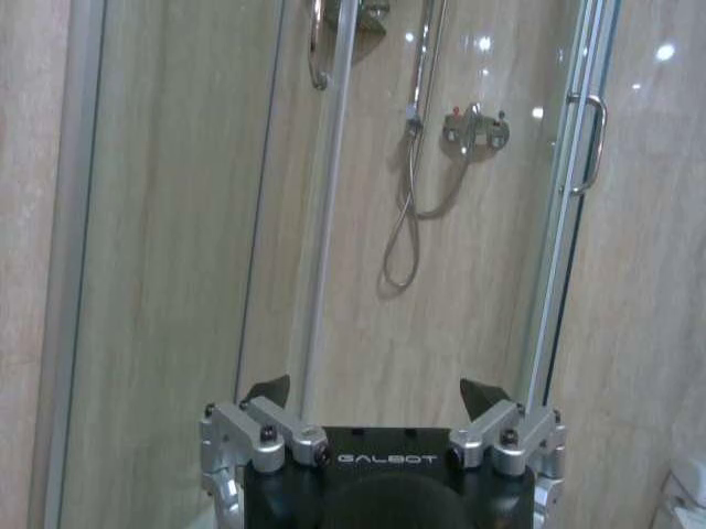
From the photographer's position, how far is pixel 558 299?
0.748 meters

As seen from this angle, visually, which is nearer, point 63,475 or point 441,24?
point 63,475

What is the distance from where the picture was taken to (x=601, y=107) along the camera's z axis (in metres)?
0.701

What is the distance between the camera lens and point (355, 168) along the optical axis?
4.140 ft

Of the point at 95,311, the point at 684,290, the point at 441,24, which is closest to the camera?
the point at 95,311

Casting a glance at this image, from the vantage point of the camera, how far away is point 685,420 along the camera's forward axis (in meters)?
0.977

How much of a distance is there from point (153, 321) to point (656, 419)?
50.80 inches

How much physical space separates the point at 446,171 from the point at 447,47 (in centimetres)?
30.1

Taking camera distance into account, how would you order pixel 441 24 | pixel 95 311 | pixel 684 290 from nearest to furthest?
pixel 95 311 < pixel 684 290 < pixel 441 24

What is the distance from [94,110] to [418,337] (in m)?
0.946

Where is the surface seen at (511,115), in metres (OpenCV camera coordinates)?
(0.468, -0.353, 1.116)

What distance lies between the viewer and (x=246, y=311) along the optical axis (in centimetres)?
108.0

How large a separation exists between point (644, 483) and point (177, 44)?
1.420 metres

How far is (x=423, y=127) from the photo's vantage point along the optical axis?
119.2cm

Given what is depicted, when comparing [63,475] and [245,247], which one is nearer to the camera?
[63,475]

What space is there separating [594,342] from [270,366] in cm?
101.0

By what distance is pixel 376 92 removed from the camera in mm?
1240

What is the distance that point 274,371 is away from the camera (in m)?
1.270

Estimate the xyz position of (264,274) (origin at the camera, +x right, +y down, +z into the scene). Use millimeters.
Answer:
(-301, 17, 1145)

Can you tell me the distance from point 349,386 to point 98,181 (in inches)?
34.69

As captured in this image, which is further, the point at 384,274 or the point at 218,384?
the point at 384,274

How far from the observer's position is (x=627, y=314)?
1.020 meters

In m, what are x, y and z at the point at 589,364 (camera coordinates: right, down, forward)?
(0.668, 0.211, 1.049)
